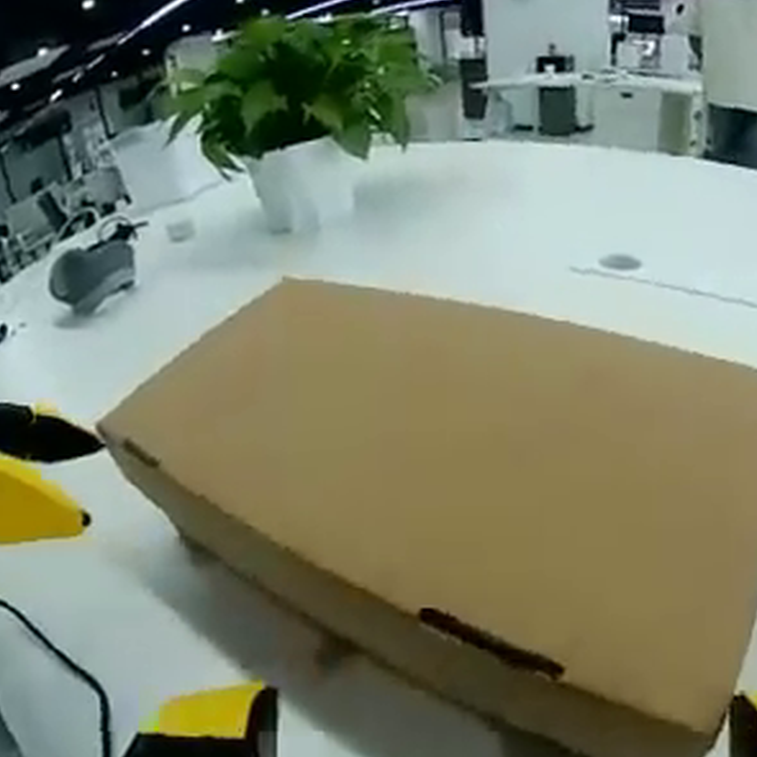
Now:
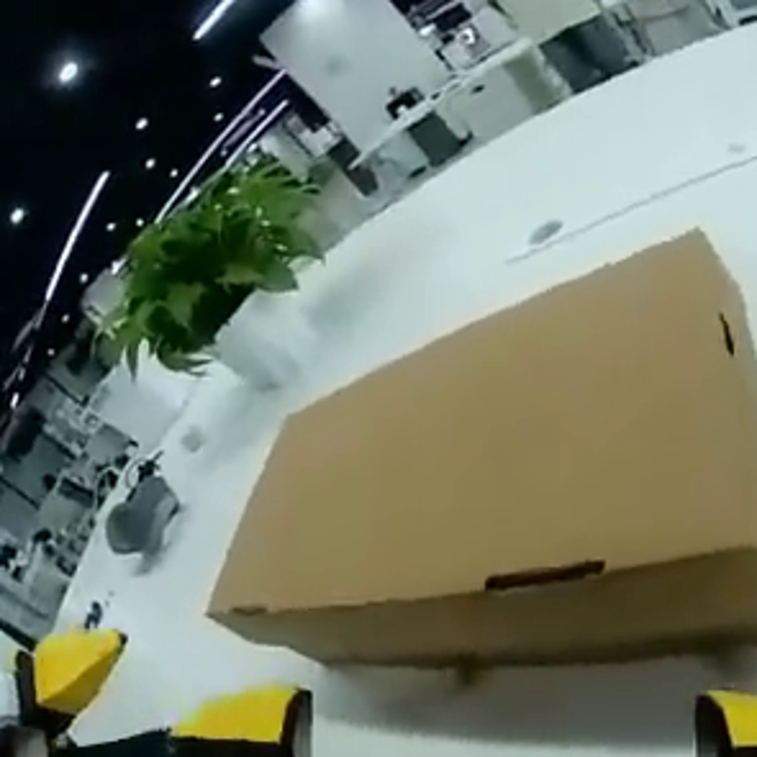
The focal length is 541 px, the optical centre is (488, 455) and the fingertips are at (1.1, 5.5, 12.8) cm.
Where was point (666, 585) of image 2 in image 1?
[582, 708]
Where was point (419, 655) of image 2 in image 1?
[294, 605]
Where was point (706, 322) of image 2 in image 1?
out of view
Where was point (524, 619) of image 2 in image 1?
[430, 654]
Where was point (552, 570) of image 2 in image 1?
[504, 646]
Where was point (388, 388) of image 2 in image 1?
[401, 318]
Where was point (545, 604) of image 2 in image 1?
[461, 657]
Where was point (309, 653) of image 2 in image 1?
[176, 522]
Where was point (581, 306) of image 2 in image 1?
[642, 373]
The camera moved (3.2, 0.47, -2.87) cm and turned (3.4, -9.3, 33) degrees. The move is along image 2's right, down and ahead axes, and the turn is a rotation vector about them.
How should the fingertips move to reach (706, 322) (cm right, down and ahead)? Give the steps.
Match in image 1: out of view, so can't triangulate
Depth ≈ 17.0 cm
Right of the camera ≈ 7.4 cm
Down from the camera ≈ -4.6 cm
From the fingertips = (right, down, depth) - fingertips = (7.4, -4.6, 17.0) - (1.1, 5.5, 12.8) = (6.3, -10.1, 4.2) cm
Between the fingers? no
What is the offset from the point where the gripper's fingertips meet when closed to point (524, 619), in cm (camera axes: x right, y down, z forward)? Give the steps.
Match in image 1: (430, 654)
Lens distortion: small
Without the rotation = (430, 654) rotated by (-3.4, 9.3, -33) degrees = (644, 667)
Parallax in x = 644 - 524 = 120 px
Pixels from centre = 644 - 488 = 156 px
Depth = (focal length × move right - pixels from centre × move ahead) / parallax = (541 × 3.2 - 156 × (-2.87)) / 120 = (1731.2 - (-447.72)) / 120 = 2178.92 / 120 = 18.2 cm
Right of the camera ≈ 1.3 cm
Down from the camera ≈ 5.7 cm
From the fingertips = (right, down, depth) - fingertips = (1.3, 5.7, 18.2) - (1.1, 5.5, 12.8) = (0.2, 0.2, 5.4) cm
Between the fingers? no
